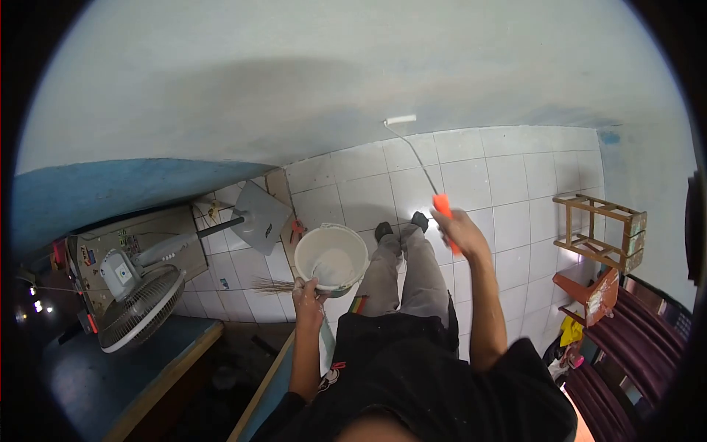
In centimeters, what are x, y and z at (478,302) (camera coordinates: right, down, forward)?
(22.8, 14.0, 36.8)

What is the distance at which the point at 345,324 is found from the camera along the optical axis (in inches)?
19.74

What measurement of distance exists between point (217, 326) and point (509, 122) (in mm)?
2430

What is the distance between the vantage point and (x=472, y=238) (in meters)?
0.376

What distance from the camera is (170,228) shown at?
3.312 ft

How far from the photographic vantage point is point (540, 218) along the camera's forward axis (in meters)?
1.073

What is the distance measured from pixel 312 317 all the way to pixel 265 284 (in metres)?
1.050

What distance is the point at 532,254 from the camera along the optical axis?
1140 millimetres

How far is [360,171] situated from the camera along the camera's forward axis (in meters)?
1.193

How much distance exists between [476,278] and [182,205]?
1.526 m

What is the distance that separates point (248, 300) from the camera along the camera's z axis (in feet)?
4.541

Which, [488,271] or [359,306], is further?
[359,306]

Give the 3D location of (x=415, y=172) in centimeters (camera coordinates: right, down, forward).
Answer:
(31.0, -29.7, 116.3)

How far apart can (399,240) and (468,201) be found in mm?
449

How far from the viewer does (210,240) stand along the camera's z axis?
132.3cm

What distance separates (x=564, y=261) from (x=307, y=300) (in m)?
1.737

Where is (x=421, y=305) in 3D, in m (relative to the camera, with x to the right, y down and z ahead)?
(0.162, 0.196, 0.539)

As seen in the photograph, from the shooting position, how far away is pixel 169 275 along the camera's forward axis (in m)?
0.477

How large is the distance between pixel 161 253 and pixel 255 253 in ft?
2.475
